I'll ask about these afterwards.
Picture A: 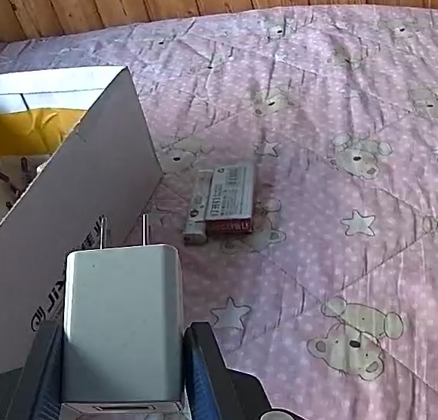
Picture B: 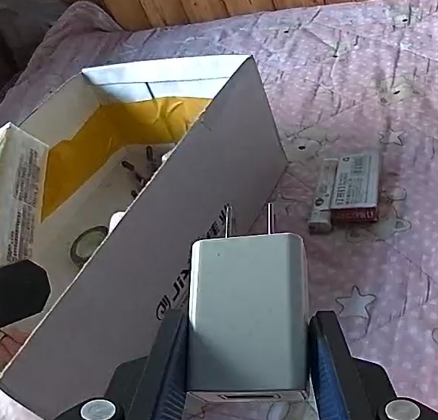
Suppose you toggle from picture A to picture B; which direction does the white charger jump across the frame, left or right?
Right

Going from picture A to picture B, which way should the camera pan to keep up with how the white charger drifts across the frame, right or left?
Right

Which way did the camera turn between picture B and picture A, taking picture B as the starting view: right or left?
Right

